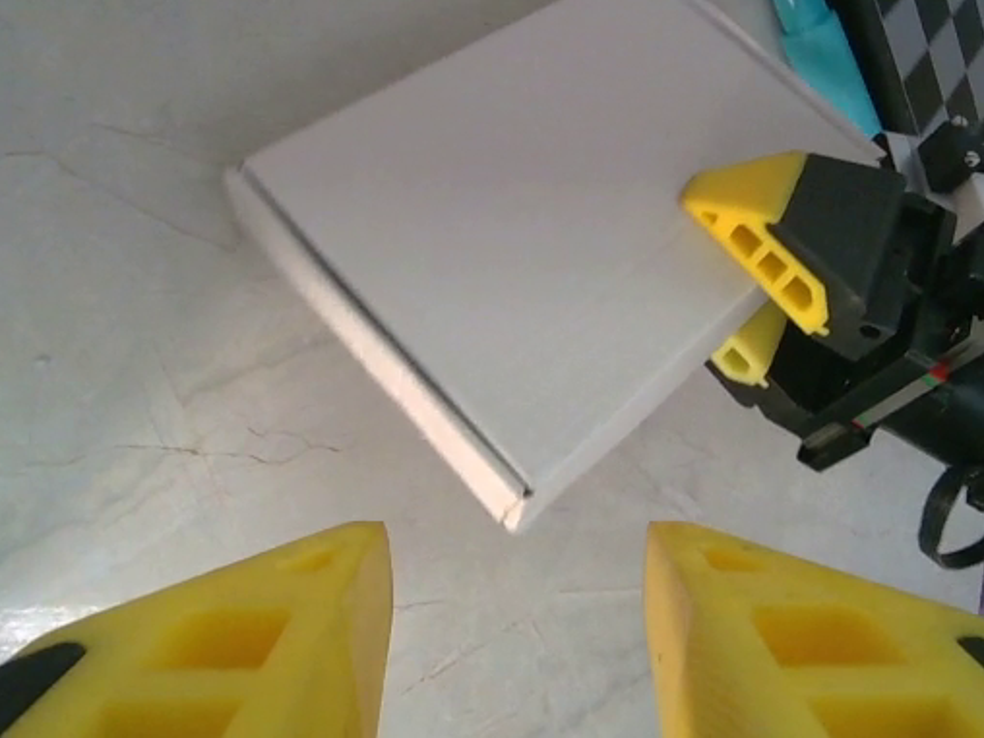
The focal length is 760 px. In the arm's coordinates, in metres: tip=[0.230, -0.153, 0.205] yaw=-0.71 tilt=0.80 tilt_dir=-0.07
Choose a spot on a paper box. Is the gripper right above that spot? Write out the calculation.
Paper box: pixel (523, 252)
Going straight down, the gripper lands at: (133, 389)
Gap right in the picture ≈ 0.090 m
Gap up in the picture ≈ 0.041 m
Picture right, in the arm's axes = (cos(yaw), sin(yaw)) = (cos(-0.71), sin(-0.71)) = (0.758, -0.652)
Picture up, in the arm's axes = (-sin(yaw), cos(yaw)) = (0.652, 0.758)
Move = gap right × picture right + gap up × picture up = 0.090 × (0.758, -0.652) + 0.041 × (0.652, 0.758) = (0.095, -0.028) m
Goal = tip + move = (0.230, -0.153) + (0.095, -0.028) = (0.325, -0.181) m
Length of the move = √(0.095² + (-0.028)²) = 0.099 m
Lined up (within 0.02 m)? 0.099 ≥ 0.02, so no
